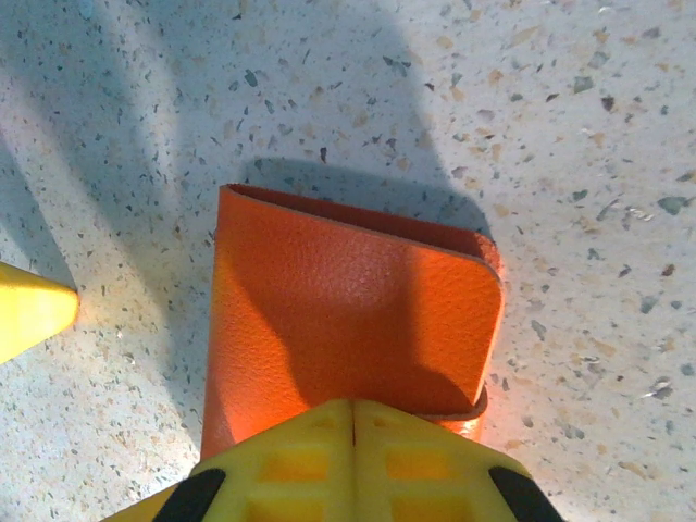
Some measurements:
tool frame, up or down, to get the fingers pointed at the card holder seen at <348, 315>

up

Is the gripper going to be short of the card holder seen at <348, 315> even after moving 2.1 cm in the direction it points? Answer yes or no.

no

